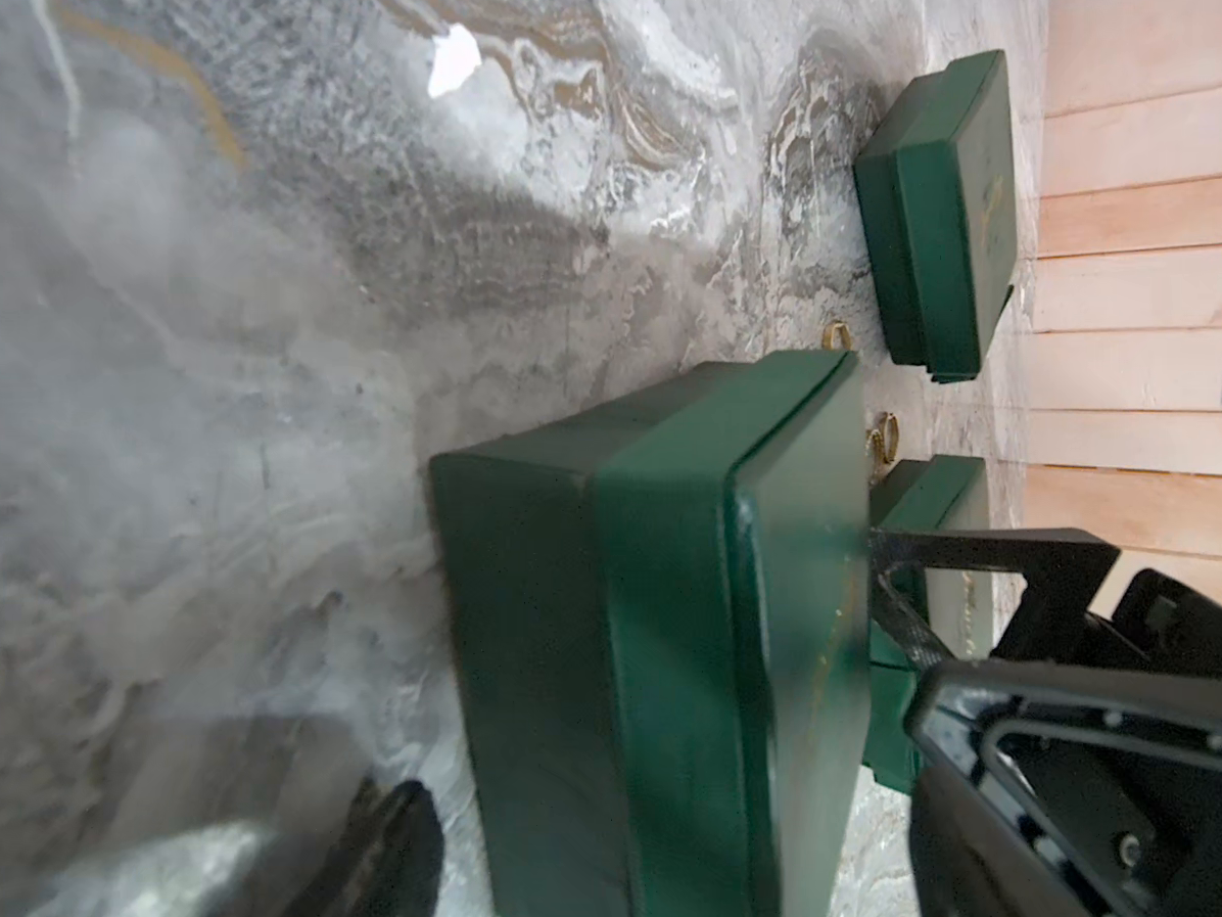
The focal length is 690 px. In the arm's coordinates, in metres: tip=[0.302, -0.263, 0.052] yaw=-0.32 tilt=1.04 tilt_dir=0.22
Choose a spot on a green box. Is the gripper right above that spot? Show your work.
Green box: at (654, 534)
Where the gripper would land: (674, 803)
Gap right in the image ≈ -0.014 m
Gap up in the image ≈ 0.038 m
Image right, in the arm's axes = (cos(yaw), sin(yaw)) = (cos(-0.32), sin(-0.32)) = (0.949, -0.315)
Image up, in the arm's axes = (-sin(yaw), cos(yaw)) = (0.315, 0.949)
Move = gap right · image right + gap up · image up = -0.014 · (0.949, -0.315) + 0.038 · (0.315, 0.949) = (-0.001, 0.040) m
Target = tip + move = (0.302, -0.263) + (-0.001, 0.040) = (0.301, -0.223) m
Length of the move = √((-0.001)² + 0.040²) = 0.040 m
Lined up (within 0.02 m)? 0.040 ≥ 0.02, so no
